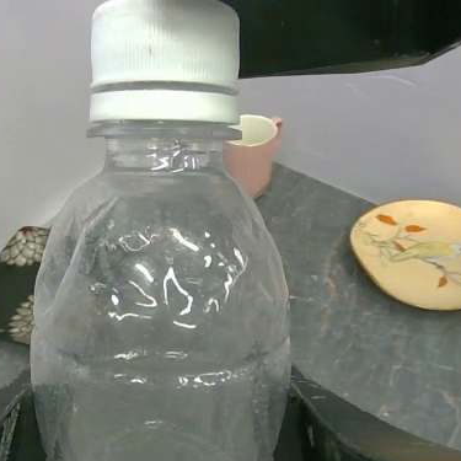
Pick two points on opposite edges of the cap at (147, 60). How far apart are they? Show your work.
True size ≈ 2.8 cm
Opposite edges: (92, 59), (237, 62)
Size in the image = √((237 − 92)² + (62 − 59)²) = 145 px
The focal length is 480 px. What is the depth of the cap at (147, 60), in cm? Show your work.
Depth = focal length × true size / size in the image = 480 × 2.8 / 145 = 9.3 cm
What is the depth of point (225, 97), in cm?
9.2
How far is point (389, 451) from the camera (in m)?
0.07
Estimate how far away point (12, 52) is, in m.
0.63
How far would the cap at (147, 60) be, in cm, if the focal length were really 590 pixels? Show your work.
Depth = focal length × true size / size in the image = 590 × 2.8 / 145 = 11.4 cm
